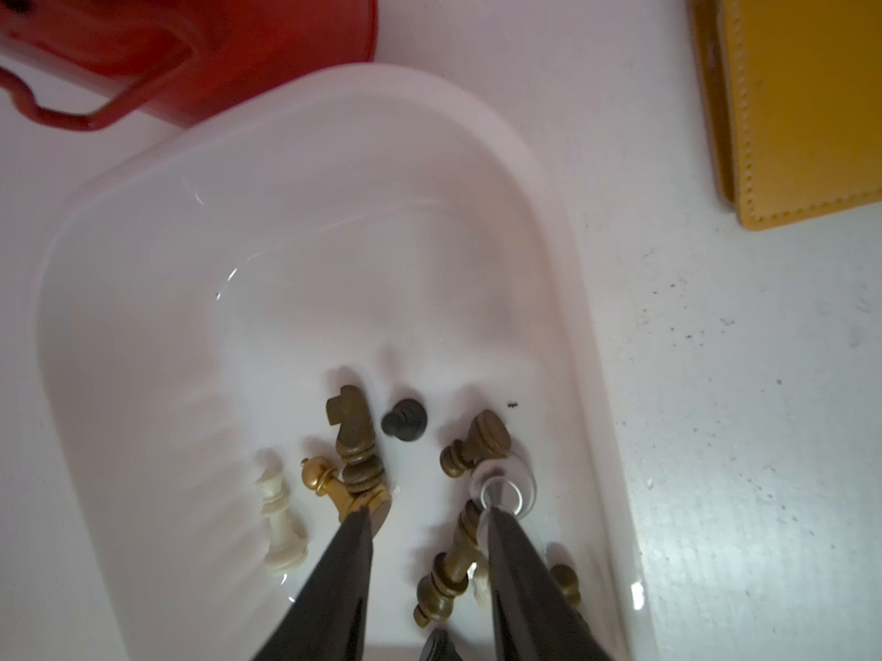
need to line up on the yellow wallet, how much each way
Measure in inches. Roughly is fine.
4 right; 4 up
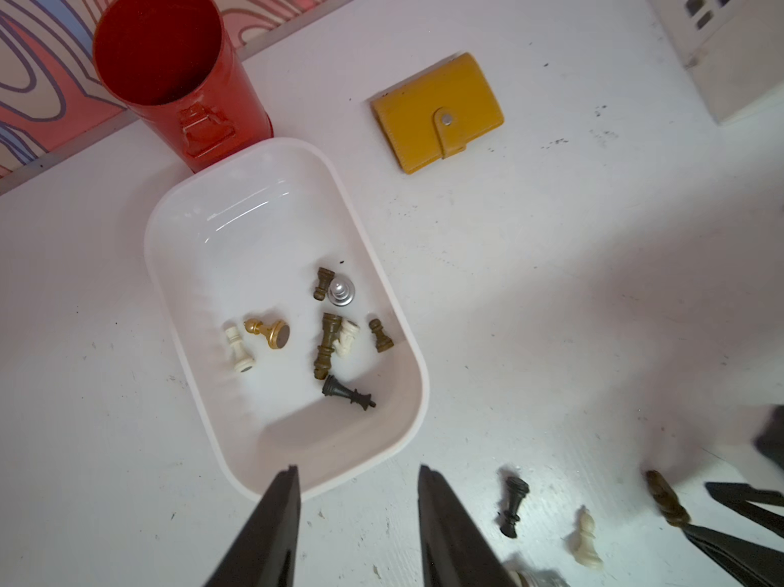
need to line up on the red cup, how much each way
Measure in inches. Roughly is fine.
4 left; 4 up
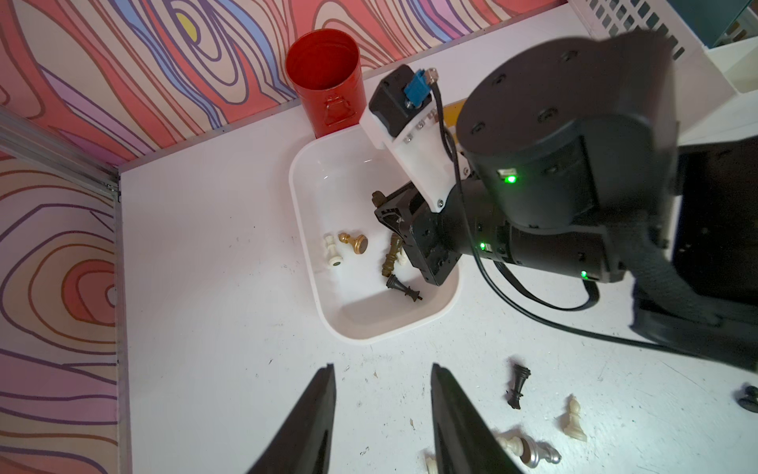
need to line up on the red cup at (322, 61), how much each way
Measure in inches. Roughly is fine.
3 left; 5 up
